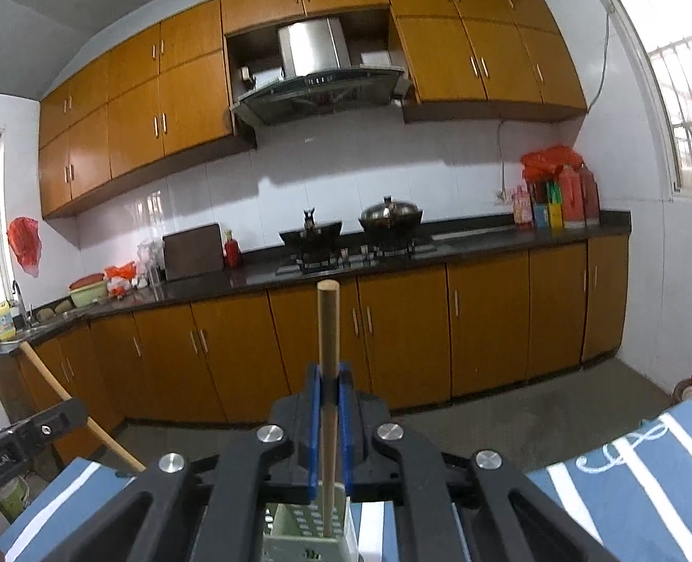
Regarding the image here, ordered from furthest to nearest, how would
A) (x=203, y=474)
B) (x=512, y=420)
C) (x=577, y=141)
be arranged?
(x=577, y=141)
(x=512, y=420)
(x=203, y=474)

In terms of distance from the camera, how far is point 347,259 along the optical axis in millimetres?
1459

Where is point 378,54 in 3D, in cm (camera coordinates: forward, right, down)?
(163.3, 22.7, -143.1)

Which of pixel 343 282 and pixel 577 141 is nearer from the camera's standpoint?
pixel 343 282

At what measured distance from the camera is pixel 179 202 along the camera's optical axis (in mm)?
1832

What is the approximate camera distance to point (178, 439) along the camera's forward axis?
142.2 centimetres

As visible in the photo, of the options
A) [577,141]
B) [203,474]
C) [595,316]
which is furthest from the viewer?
[577,141]

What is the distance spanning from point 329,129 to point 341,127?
7.1cm

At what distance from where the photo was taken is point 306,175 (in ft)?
5.895

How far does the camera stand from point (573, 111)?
135.9 centimetres

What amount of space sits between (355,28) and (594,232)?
1745mm

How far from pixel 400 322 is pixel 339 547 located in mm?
1200

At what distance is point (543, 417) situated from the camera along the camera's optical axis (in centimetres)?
118.1

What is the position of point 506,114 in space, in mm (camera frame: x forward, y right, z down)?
(1565, 983, -1018)

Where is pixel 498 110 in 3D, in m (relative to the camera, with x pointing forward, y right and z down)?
(1.508, 0.893, -0.995)

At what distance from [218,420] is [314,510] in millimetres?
1521

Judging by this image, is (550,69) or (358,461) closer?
(358,461)

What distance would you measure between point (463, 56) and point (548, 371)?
1724 mm

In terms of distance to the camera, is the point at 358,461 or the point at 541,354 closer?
the point at 358,461

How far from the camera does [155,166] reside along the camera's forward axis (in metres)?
1.522

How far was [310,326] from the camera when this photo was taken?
136.2cm

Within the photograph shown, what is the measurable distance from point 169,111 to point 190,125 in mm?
184

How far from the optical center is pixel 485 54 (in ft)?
4.185
